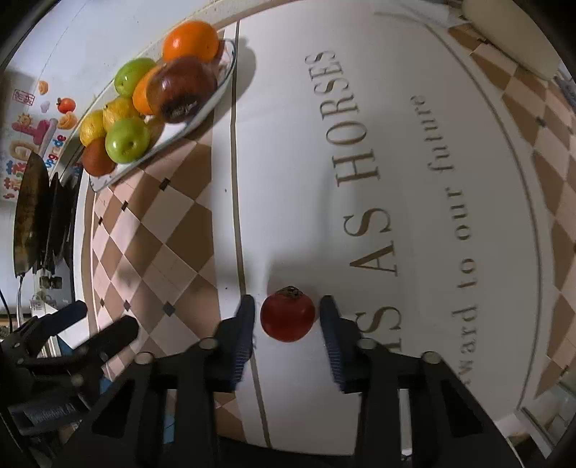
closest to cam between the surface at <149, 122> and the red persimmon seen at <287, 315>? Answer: The red persimmon seen at <287, 315> is closer.
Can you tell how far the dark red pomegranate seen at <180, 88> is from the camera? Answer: I'd estimate 13.0 cm.
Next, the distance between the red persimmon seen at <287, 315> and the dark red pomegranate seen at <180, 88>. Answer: Close to 18.3 cm.
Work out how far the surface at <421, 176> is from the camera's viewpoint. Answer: It's 11.9 cm away.
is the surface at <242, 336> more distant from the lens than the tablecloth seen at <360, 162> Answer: No
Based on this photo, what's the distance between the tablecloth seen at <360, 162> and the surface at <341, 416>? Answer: Approximately 17.7 cm.
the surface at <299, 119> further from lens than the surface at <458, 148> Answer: Yes
